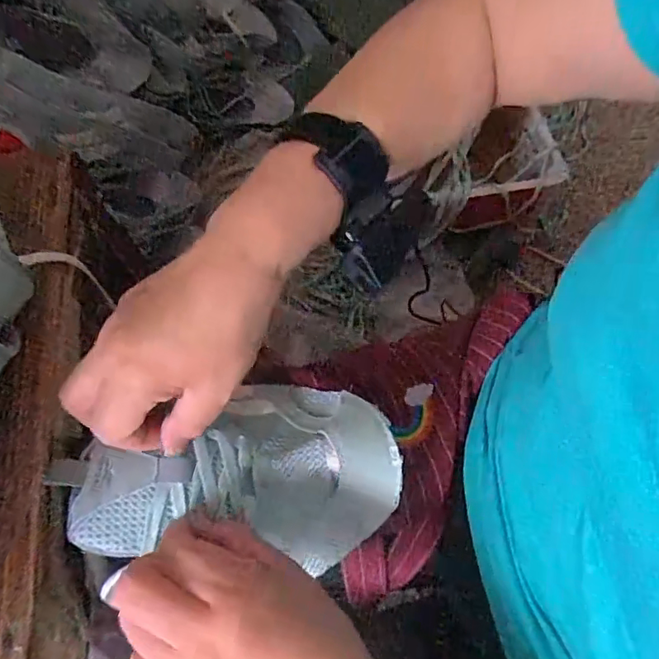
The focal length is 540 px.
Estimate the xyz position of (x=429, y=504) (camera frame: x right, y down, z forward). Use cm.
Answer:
(6.4, 11.1, 34.6)

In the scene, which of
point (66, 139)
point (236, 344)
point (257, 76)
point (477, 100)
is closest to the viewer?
point (236, 344)

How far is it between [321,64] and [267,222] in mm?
854

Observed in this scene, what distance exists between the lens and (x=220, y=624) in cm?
23.4

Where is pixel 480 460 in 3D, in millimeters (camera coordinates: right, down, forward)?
(95, 83, 345)

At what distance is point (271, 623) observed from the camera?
0.246 meters

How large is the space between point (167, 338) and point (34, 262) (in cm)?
17.6

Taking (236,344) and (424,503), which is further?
(424,503)

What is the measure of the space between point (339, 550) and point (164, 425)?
0.132m

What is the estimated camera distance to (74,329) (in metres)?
0.392

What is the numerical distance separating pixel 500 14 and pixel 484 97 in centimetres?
4.2

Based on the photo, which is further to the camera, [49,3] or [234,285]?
[49,3]

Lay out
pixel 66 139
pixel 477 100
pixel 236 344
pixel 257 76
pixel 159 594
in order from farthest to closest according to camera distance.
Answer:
pixel 257 76 > pixel 66 139 > pixel 477 100 > pixel 236 344 > pixel 159 594

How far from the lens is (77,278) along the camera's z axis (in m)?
0.406

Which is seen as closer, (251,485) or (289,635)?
(289,635)

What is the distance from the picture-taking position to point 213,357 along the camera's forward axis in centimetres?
27.5

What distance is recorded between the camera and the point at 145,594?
0.801ft

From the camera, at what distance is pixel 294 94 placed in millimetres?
1006

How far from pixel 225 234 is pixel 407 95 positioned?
0.453 feet

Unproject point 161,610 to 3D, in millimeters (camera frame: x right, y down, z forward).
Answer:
(-74, 124, 241)

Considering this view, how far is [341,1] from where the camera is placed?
1.194 m

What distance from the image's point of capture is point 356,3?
1.205 m

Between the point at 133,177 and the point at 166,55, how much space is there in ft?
0.559
